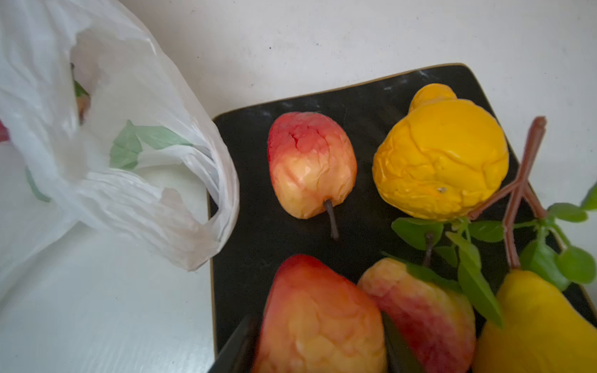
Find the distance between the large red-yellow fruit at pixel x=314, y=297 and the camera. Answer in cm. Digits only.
8.0
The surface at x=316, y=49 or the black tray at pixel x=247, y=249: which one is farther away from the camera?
surface at x=316, y=49
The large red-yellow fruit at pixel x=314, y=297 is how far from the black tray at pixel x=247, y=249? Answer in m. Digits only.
0.086
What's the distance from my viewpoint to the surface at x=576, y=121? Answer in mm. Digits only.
183
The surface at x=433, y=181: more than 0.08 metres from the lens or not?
Yes
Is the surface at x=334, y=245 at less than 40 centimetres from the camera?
Yes
